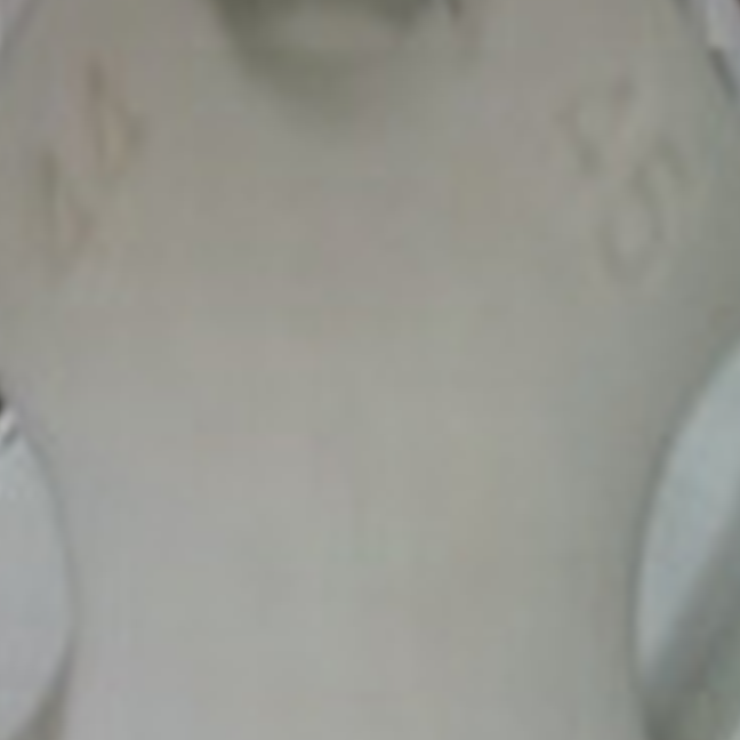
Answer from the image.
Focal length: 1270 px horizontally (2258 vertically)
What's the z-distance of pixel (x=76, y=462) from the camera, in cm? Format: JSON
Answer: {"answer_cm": 8.8}
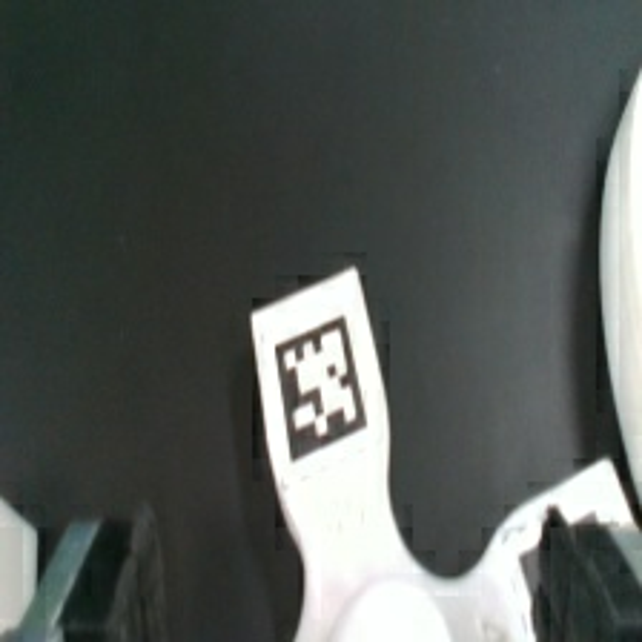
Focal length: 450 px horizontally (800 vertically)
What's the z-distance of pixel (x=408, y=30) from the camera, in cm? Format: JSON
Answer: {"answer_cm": 17.5}
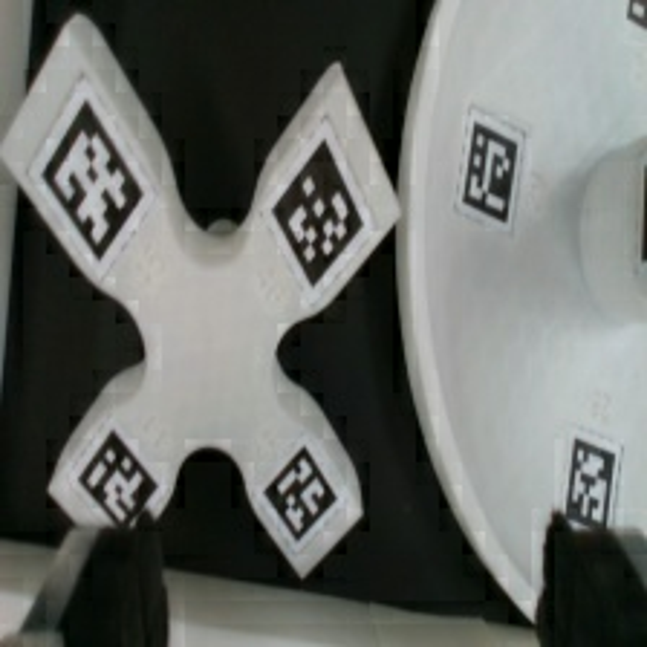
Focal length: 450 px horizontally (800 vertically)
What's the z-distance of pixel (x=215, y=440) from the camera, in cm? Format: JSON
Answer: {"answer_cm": 15.6}
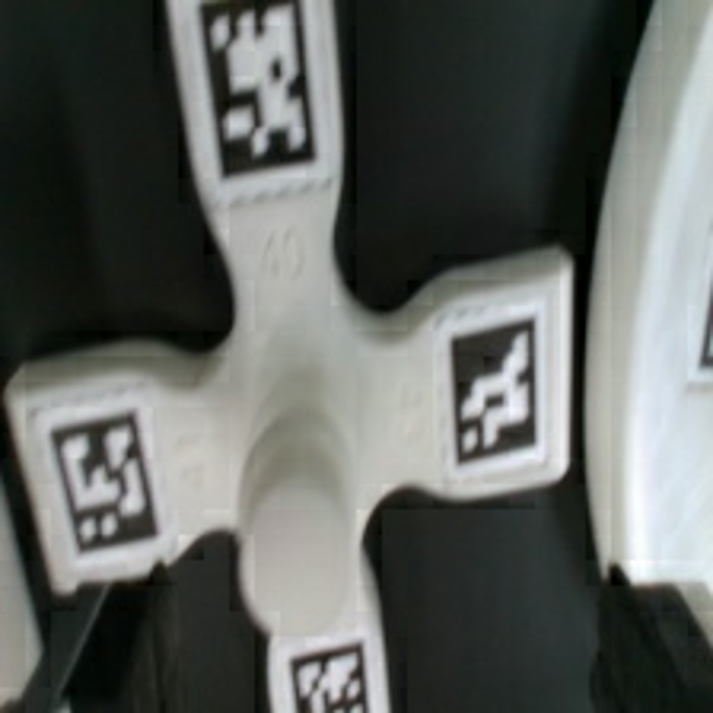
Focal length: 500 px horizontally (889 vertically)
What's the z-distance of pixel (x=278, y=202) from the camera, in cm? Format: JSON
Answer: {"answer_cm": 10.5}
